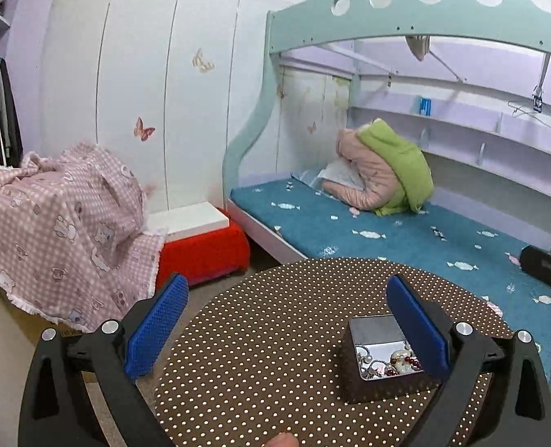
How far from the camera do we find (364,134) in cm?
139.9

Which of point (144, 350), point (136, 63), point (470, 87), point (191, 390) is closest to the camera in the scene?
point (144, 350)

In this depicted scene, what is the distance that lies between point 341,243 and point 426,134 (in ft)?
3.57

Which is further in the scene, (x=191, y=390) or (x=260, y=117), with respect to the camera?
(x=260, y=117)

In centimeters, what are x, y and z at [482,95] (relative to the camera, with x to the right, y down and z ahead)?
(137.4, -82.7, 106.3)

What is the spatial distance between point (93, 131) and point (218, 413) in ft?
4.49

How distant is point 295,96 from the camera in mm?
1620

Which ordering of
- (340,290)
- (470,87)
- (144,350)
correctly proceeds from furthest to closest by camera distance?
(470,87), (340,290), (144,350)

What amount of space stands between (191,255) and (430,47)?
5.167 feet

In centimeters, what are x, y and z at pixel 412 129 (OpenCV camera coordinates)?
(100.5, -68.0, 154.6)

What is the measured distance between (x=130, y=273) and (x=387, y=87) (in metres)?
2.13

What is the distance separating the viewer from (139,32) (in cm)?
89.0

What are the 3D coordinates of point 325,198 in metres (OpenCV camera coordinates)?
(0.319, -0.158, 1.581)

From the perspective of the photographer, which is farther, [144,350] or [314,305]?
[314,305]

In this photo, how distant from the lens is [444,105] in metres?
1.30

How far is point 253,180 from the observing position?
1.72 m

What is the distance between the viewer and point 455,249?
1.03 m

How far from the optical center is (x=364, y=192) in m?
1.42

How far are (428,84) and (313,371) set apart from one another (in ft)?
6.34

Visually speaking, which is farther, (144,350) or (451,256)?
(451,256)

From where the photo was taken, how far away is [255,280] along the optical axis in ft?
1.48

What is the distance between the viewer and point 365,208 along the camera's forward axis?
1.42m

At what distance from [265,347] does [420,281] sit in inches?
13.11
